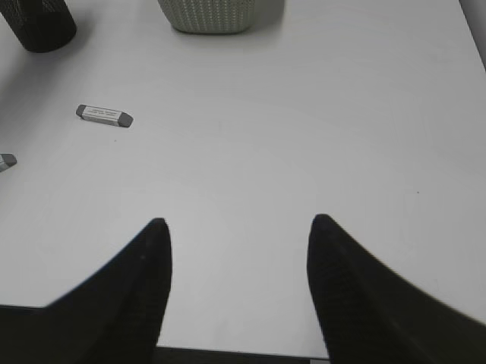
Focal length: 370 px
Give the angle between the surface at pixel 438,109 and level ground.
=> 0 deg
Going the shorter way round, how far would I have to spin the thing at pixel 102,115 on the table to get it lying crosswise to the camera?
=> 14 deg
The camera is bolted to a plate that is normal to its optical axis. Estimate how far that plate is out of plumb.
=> 61 deg
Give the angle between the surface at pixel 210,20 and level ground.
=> 81 deg
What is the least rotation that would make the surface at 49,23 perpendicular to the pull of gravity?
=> 86 deg
